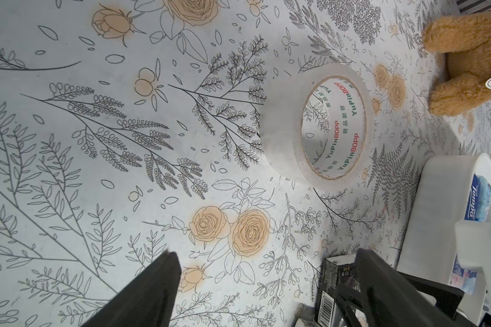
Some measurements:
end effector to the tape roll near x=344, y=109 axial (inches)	5.4
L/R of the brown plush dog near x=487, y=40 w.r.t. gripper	right
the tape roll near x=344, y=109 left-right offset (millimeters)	80 to the right
